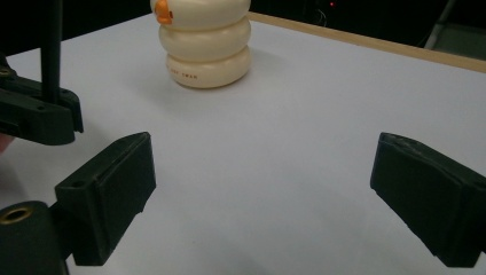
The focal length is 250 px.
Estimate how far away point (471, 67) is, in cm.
33.4
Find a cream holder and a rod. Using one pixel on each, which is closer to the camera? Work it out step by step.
Cream holder: at (208, 48), depth ≈ 24.6 cm
Rod: at (54, 52), depth ≈ 11.2 cm
Comparison: 11.2 < 24.6
Closer: rod
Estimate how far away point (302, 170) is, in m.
0.193
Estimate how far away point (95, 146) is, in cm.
21.9
